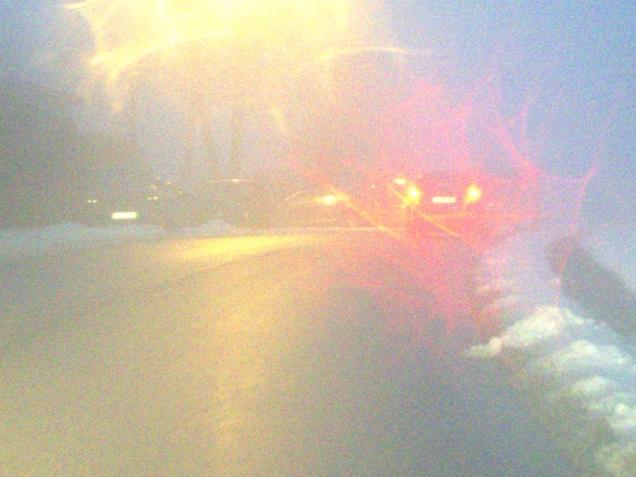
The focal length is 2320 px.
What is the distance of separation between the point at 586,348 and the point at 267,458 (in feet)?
12.6

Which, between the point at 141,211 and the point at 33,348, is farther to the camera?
the point at 141,211

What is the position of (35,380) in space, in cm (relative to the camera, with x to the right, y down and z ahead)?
(-175, 87, 1437)

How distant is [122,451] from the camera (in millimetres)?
11181

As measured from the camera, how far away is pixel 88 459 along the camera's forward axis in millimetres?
11072

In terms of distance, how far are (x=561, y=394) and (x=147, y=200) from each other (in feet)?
122

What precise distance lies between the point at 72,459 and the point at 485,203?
38395 millimetres

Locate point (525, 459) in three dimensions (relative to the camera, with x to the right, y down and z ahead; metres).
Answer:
(0.99, 1.05, 11.16)

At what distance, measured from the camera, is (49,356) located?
16.5 meters

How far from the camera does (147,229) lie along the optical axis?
165ft

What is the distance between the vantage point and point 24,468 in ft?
34.7

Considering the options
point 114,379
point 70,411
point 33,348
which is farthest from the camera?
point 33,348

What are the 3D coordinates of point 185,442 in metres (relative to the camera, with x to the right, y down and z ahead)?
(-0.66, 1.00, 11.55)

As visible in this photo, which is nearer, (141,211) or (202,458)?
(202,458)

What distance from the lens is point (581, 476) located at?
1051 cm

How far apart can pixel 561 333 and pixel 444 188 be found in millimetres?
33015

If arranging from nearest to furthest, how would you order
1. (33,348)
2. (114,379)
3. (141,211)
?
(114,379), (33,348), (141,211)

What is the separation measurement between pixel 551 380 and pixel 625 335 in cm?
269

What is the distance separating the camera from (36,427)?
12121 millimetres

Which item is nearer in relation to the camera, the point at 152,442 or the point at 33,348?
the point at 152,442

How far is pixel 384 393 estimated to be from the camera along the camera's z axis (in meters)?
13.7

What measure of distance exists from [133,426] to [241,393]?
1.74 m

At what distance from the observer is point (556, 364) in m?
14.3
